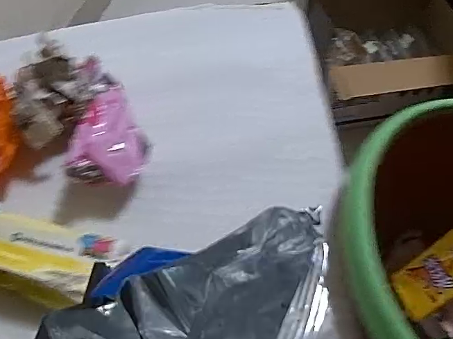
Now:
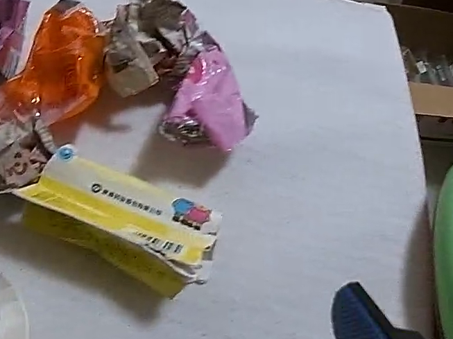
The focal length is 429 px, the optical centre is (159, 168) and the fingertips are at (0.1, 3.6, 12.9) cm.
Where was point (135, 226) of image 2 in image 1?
[50, 265]
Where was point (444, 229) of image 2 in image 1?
[351, 217]
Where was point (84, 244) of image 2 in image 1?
[11, 287]
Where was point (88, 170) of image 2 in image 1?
[8, 222]
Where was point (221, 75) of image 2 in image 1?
[117, 112]
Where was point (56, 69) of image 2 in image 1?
out of view
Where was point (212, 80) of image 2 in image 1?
[108, 119]
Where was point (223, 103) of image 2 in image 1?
[116, 140]
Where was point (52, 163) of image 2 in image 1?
out of view
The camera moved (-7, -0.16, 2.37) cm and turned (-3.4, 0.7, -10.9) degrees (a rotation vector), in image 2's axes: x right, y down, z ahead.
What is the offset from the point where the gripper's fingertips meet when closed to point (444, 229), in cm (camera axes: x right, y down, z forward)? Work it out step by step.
In image 1: (351, 217)
Lens distortion: too large to triangulate
Depth ≈ 22.2 cm
Right of the camera ≈ 17.7 cm
Down from the camera ≈ 3.8 cm
Offset = (right, down, depth) − fingertips = (17.7, 3.8, 22.2) − (0.1, 3.6, 12.9) = (17.6, 0.2, 9.3) cm
Between the fingers? no
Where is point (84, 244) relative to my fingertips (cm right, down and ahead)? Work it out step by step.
In image 1: (11, 287)
Lens distortion: too large to triangulate
Depth ≈ 25.4 cm
Right of the camera = (x − centre x) × depth ÷ focal length = (84 − 159) × 25.4 ÷ 429 = -4.4 cm
Down from the camera = (y − centre y) × depth ÷ focal length = (244 − 168) × 25.4 ÷ 429 = 4.5 cm
Offset = (right, down, depth) − fingertips = (-4.4, 4.5, 25.4) − (0.1, 3.6, 12.9) = (-4.5, 0.9, 12.5) cm
Between the fingers? no
